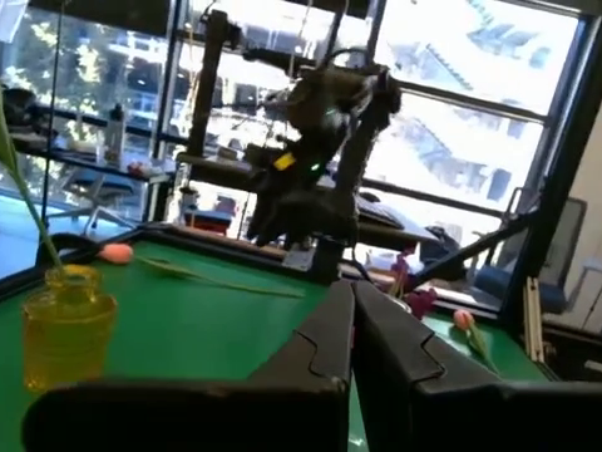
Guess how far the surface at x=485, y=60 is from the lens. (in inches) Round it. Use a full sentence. Along the camera's viewing axis, the surface at x=485, y=60 is 127 in out.
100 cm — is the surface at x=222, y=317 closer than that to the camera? Yes.
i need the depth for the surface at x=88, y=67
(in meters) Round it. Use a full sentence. Measured from the camera, the surface at x=88, y=67 is 3.50 m away.
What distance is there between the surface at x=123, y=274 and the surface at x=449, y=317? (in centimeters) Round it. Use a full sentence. A straight line from the surface at x=123, y=274 to the surface at x=449, y=317 would be 57 cm long.
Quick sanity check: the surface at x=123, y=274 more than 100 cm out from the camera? No.
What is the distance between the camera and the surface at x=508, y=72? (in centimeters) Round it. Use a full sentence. In camera coordinates, the surface at x=508, y=72 has a depth of 322 cm.
